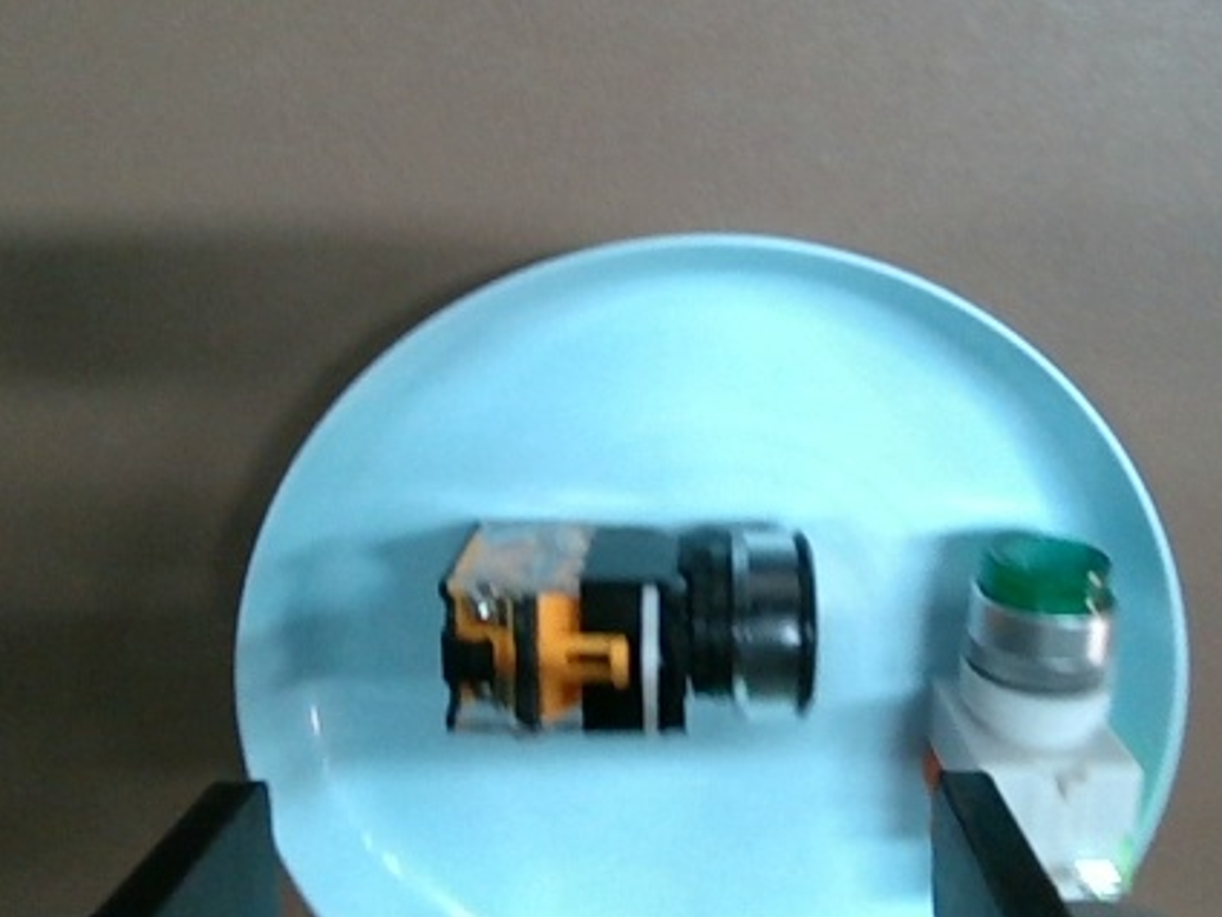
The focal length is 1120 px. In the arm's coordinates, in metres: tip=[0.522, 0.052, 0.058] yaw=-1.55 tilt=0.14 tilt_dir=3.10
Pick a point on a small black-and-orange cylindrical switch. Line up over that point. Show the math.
Small black-and-orange cylindrical switch: pixel (629, 627)
Going straight down, the gripper lands at: (624, 688)
Gap right in the image: about 0.001 m
Gap up in the image: about 0.011 m
Image right, in the arm's axes = (cos(yaw), sin(yaw)) = (cos(-1.55), sin(-1.55)) = (0.021, -1.000)
Image up, in the arm's axes = (-sin(yaw), cos(yaw)) = (1.000, 0.021)
Move = gap right * image right + gap up * image up = 0.001 * (0.021, -1.000) + 0.011 * (1.000, 0.021) = (0.011, -0.001) m
Goal = tip + move = (0.522, 0.052) + (0.011, -0.001) = (0.533, 0.051) m
Distance to move = sqrt(0.011^2 + (-0.001)^2) = 0.011 m
Lined up already (within 0.02 m)? 0.011 < 0.02, so yes
